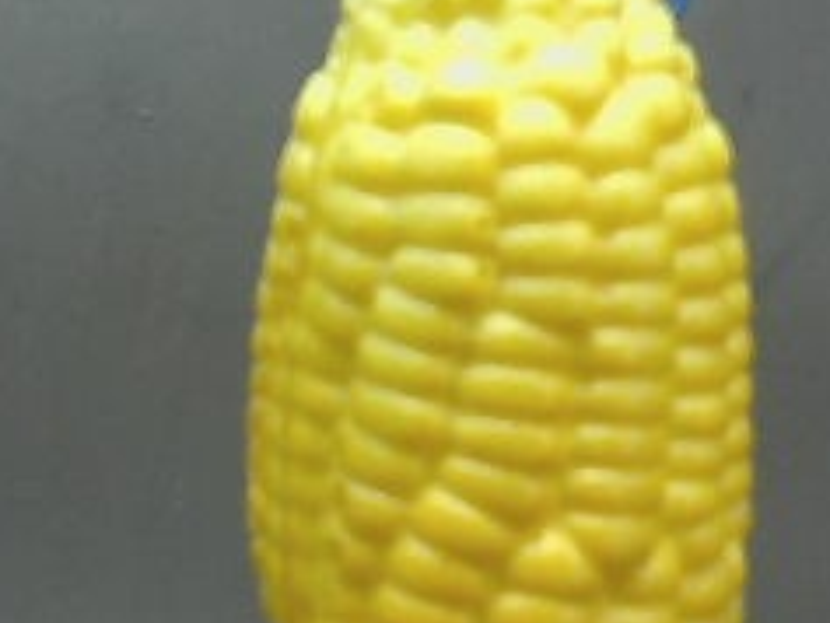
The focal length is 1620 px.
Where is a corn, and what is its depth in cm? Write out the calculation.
Pixel: (502, 351)
Opposite edges: (253, 350), (747, 350)
Apparent size = 747 - 253 = 494 px
Physical size: about 4.1 cm
Depth = focal length * physical size / apparent size = 1620 * 4.1 / 494 = 13.4 cm
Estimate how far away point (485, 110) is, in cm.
12.3
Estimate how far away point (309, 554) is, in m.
0.134
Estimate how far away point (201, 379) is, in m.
0.309
